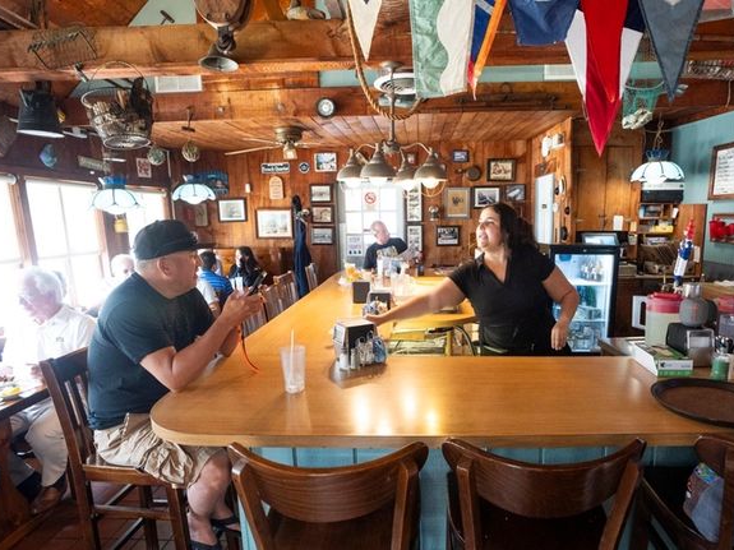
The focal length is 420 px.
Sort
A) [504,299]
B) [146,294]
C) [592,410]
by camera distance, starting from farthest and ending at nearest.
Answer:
[504,299] > [146,294] > [592,410]

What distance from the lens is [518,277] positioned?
2163 mm

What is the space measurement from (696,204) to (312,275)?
441cm

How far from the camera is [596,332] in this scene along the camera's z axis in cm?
370

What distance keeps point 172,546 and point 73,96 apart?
4.32 m

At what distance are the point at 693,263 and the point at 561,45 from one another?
3.37m

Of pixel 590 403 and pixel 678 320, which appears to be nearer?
pixel 590 403

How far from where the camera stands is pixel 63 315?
2648 millimetres

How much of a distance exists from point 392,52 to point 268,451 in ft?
6.84

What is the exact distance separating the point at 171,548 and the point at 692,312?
2.53m

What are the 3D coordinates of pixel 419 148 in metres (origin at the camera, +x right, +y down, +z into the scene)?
(0.82, -1.91, 6.37)

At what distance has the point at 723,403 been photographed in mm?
1131

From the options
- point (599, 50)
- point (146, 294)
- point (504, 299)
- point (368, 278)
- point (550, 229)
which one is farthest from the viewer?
point (550, 229)

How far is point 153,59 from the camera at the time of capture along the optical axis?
2.63m

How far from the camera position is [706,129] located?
4.20 meters

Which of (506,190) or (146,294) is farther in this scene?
(506,190)

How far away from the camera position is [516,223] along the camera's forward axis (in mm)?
2223

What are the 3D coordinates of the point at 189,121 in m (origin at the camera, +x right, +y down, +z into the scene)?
(-1.77, -1.56, 4.55)

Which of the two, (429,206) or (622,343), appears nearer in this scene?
(622,343)

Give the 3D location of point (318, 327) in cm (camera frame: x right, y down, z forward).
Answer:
(-25, 29, 236)

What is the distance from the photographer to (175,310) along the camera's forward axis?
6.30ft

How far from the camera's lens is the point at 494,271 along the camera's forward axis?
2.26 meters

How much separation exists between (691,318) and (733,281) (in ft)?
10.8
